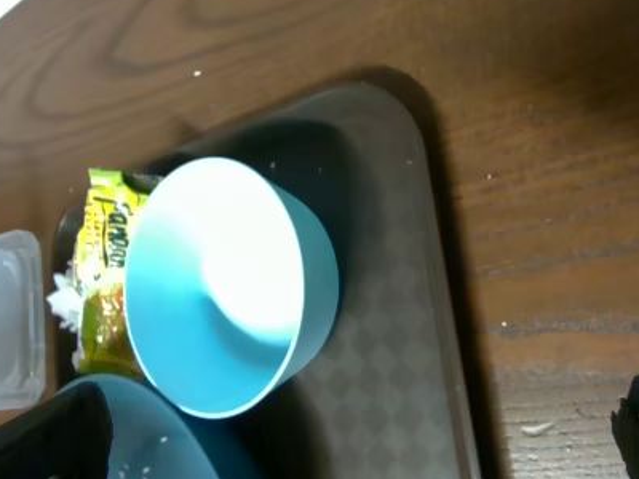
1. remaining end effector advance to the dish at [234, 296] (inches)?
7.0
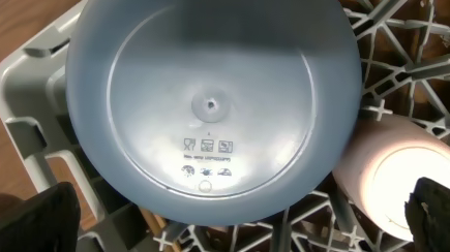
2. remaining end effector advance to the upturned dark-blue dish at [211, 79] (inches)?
4.0
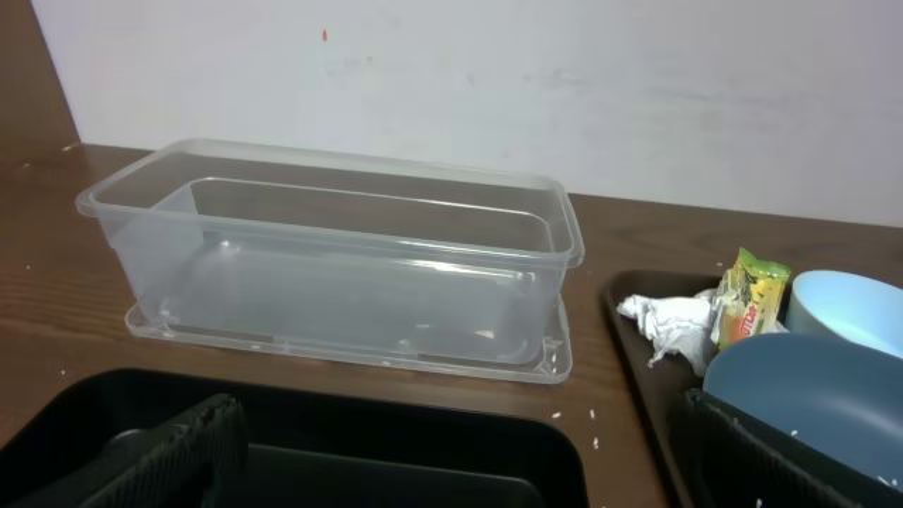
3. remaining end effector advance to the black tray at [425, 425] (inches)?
4.4
